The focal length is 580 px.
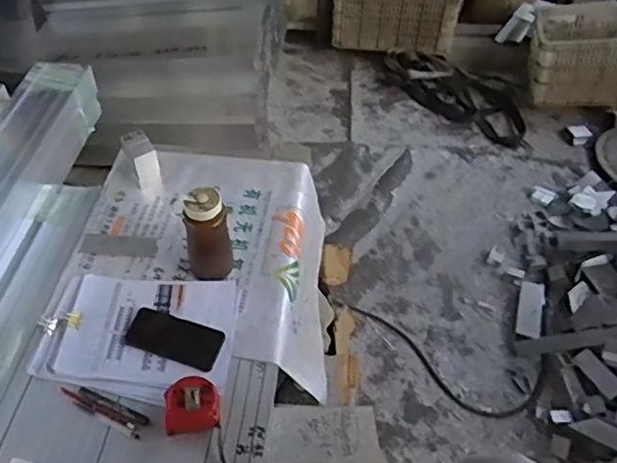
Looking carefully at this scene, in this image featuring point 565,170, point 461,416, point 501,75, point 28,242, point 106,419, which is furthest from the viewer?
point 501,75

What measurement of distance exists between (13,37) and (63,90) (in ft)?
0.945

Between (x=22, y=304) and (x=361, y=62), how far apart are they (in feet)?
6.916

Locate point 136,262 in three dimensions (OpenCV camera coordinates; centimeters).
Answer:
(-34.0, 6.2, 109.9)

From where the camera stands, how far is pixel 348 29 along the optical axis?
271.6cm

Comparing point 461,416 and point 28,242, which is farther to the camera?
point 461,416

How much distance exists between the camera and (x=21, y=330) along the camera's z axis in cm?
96.7

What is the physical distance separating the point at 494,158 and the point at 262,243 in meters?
1.450

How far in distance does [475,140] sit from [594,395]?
111.6 cm

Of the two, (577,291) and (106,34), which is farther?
(106,34)

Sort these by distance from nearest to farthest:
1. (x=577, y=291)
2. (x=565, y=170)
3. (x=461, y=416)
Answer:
1. (x=461, y=416)
2. (x=577, y=291)
3. (x=565, y=170)

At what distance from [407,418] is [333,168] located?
0.961 metres

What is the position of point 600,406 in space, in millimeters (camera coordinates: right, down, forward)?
(699, 431, 1581)

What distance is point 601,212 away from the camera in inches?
81.65

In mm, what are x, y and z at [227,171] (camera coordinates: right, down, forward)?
(-186, -133, 1281)

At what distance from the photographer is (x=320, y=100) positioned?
2.538m

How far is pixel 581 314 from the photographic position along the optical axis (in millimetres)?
1758

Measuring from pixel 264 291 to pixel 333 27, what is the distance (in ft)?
6.631

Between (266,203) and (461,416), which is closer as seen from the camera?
(266,203)

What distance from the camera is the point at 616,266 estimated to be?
1888 mm

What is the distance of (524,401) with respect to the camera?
163.5cm

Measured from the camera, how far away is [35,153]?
1.272 m

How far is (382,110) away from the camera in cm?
253.2
